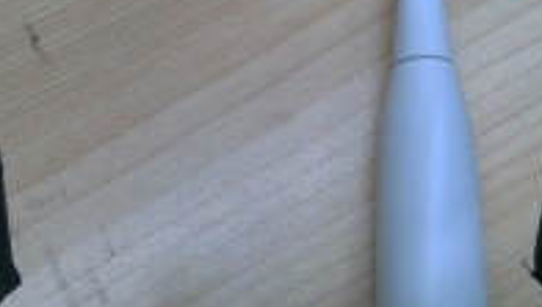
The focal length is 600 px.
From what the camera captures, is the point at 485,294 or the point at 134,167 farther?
the point at 134,167

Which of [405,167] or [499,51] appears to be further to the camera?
[499,51]

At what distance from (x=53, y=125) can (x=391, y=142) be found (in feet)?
0.315

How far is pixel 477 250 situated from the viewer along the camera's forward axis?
0.476 ft

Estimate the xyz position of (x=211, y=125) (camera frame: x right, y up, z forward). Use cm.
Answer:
(-1.7, 0.8, 17.2)

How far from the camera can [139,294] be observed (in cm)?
15.9

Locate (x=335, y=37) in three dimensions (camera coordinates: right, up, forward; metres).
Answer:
(0.019, 0.034, 0.180)

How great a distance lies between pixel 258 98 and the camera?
0.573ft

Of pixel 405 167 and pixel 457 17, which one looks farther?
pixel 457 17

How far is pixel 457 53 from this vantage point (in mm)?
178

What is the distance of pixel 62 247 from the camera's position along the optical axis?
16.3cm

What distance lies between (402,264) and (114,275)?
0.075 m

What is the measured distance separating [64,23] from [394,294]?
124mm

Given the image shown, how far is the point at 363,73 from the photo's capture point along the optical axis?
0.177 m

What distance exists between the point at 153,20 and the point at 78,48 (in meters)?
0.025

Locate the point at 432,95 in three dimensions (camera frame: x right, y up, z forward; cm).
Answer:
(4.0, 1.5, 15.3)

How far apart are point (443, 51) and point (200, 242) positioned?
8.1 centimetres

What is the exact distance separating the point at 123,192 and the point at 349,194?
63 millimetres

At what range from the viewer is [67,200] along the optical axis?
0.166 metres

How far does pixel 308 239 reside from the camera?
16.4 centimetres

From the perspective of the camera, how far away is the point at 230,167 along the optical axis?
169 mm
